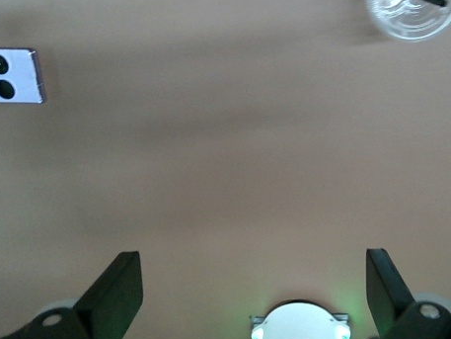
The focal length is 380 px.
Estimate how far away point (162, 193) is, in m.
0.66
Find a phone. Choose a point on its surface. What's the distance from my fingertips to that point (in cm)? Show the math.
Where the fingertips would meet: pixel (254, 256), depth ≈ 16.4 cm
Phone: pixel (14, 76), depth ≈ 58.6 cm
Ahead = object depth − fingertip depth = 58.6 − 16.4 = 42.2 cm
Right of the fingertips ≈ -40.1 cm
Down from the fingertips ≈ -12.3 cm
Distance = √(ahead² + right² + down²) = √(42.2² + (-40.1)² + (-12.3)²) = 59.5 cm
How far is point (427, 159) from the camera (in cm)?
61.1
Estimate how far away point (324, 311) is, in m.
0.72
